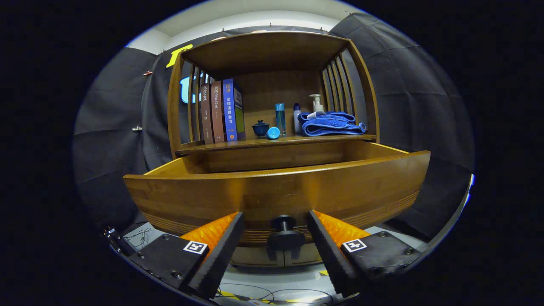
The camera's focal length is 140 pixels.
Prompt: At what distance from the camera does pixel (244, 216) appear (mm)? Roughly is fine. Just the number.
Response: 147

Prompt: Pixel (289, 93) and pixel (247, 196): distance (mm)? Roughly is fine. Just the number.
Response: 597

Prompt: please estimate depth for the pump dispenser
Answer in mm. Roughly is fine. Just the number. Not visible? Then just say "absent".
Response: 518

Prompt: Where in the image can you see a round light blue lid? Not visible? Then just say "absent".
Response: (273, 133)

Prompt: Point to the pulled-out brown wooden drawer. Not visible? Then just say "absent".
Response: (276, 191)

